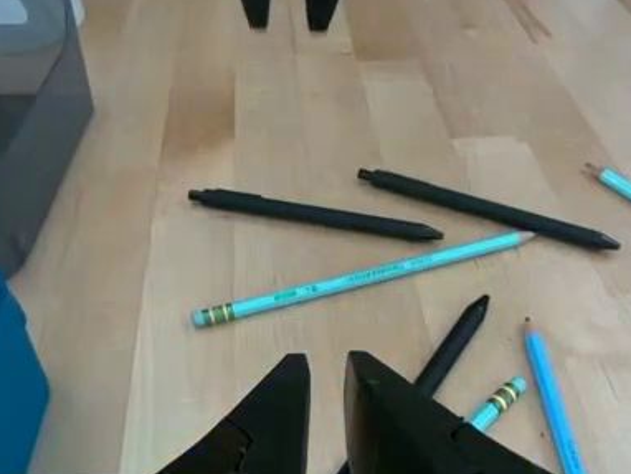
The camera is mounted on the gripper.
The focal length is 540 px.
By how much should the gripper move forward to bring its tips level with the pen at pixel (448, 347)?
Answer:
4.9 inches
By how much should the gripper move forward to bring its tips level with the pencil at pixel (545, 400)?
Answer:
4.1 inches
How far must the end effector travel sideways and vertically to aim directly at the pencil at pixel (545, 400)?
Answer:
right by 4.1 inches and down by 2.8 inches
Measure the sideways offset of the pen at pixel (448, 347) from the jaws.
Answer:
right by 2.6 inches
